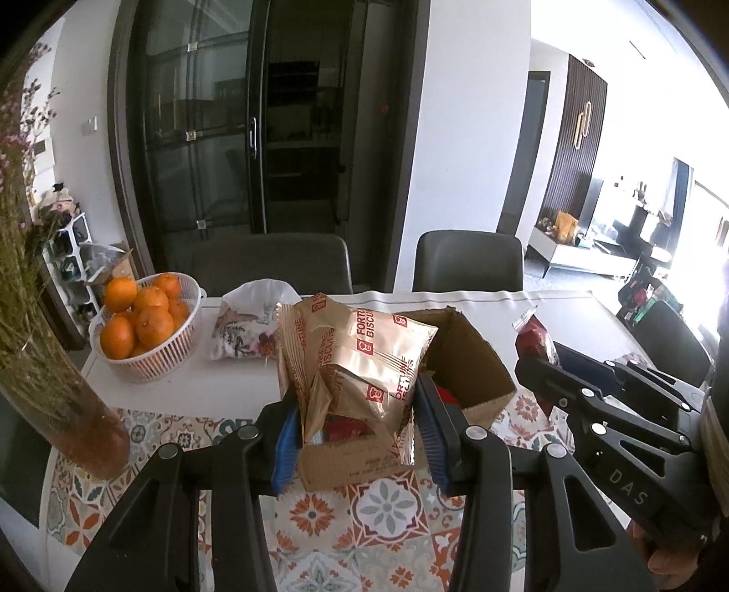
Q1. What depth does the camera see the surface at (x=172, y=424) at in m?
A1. 0.334 meters

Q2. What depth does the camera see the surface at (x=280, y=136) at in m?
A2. 2.570 meters

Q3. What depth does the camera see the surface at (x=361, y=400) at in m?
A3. 0.091 meters

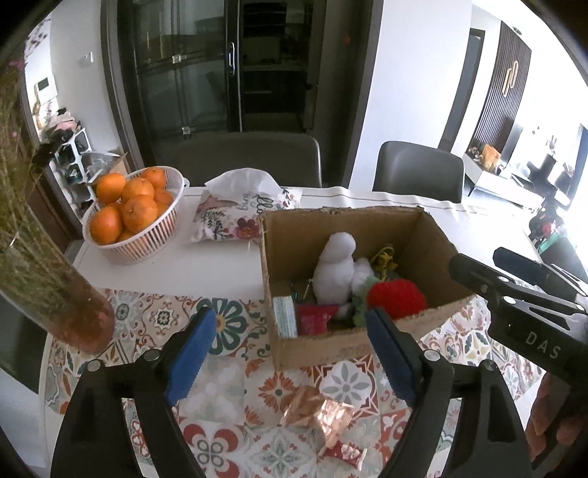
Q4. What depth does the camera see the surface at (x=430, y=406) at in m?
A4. 0.047 meters

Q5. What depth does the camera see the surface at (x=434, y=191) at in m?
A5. 0.598 meters

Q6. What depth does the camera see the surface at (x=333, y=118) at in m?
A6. 1.333 meters

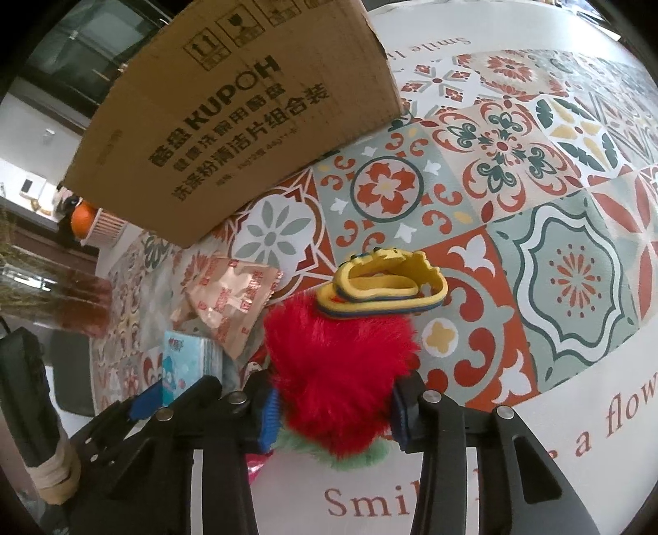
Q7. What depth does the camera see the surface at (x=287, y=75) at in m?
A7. 0.109 meters

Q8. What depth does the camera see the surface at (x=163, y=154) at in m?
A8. 0.123 meters

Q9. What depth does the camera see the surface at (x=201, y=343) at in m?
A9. 0.148 meters

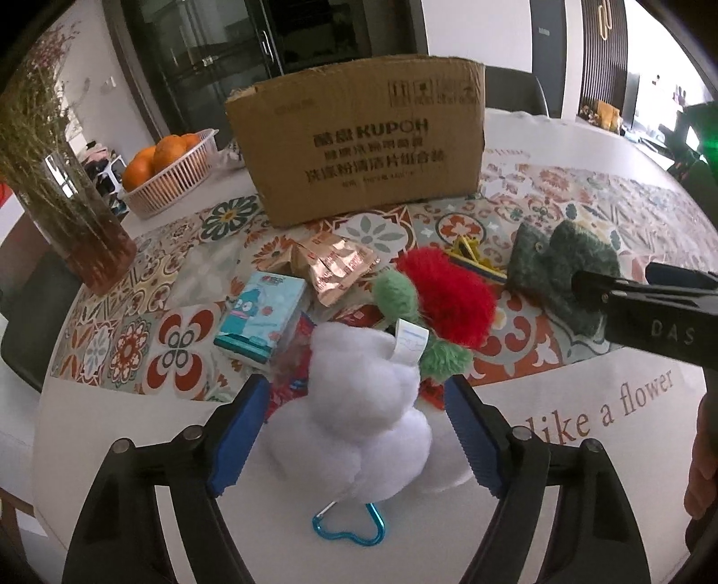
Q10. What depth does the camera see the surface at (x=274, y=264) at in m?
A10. 0.220 meters

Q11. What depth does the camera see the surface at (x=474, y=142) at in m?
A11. 0.219 meters

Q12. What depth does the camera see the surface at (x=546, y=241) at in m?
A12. 0.190 meters

